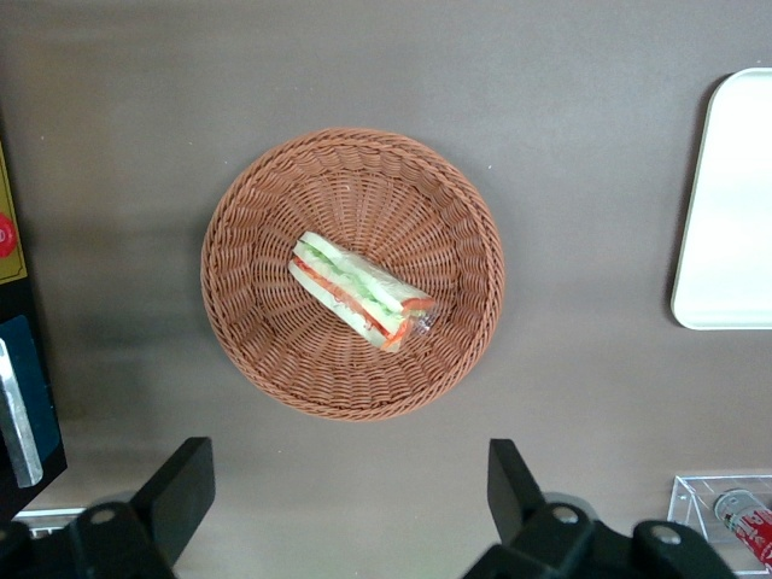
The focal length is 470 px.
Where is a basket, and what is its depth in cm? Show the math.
Position in the image: (374, 192)
Opposite edges: (202, 274), (503, 274)
Apparent size = 503 - 202 = 301 px
Actual size ~ 29.0 cm
Distance = focal length * actual size / apparent size = 470 * 29.0 / 301 = 45.3 cm
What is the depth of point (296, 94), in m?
0.454
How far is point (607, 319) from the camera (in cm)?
52.5
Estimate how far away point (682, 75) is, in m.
0.453
